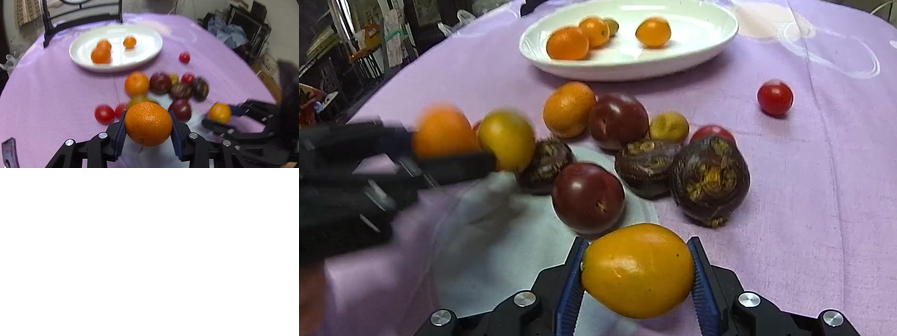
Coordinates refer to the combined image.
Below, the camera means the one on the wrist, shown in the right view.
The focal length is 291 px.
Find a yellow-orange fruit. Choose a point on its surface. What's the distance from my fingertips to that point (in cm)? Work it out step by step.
Where the fingertips would meet: at (639, 251), depth ≈ 12.9 cm
Yellow-orange fruit: at (636, 269), depth ≈ 9.1 cm
Ahead = object depth − fingertip depth = 9.1 − 12.9 = -3.8 cm
Right of the fingertips ≈ -0.1 cm
Down from the fingertips ≈ -0.5 cm
Straight-line distance = √(ahead² + right² + down²) = √((-3.8)² + (-0.1)² + (-0.5)²) = 3.8 cm
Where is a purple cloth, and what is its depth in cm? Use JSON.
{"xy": [847, 204], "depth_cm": 15.3}
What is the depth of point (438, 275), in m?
0.143
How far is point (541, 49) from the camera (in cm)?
32.1
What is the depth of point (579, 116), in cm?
20.0
